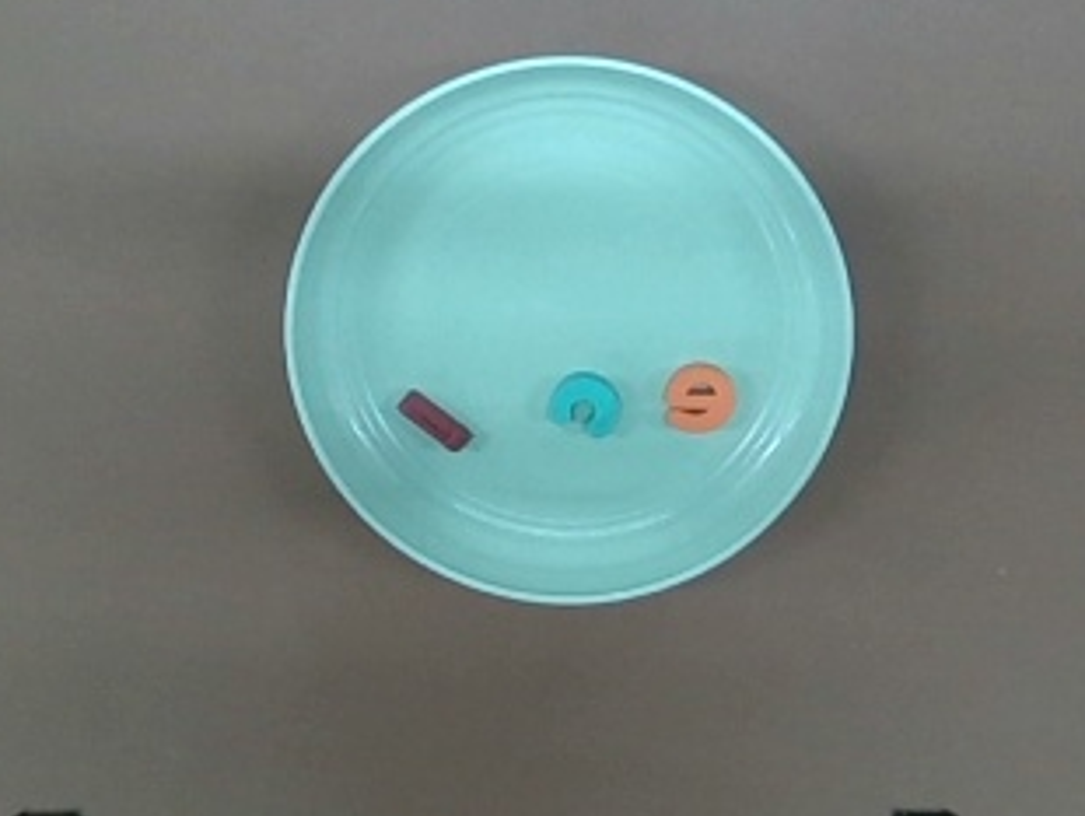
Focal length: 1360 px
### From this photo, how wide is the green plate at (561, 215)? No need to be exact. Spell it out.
Twenty centimetres

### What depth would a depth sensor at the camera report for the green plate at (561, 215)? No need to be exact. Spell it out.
Forty-eight centimetres

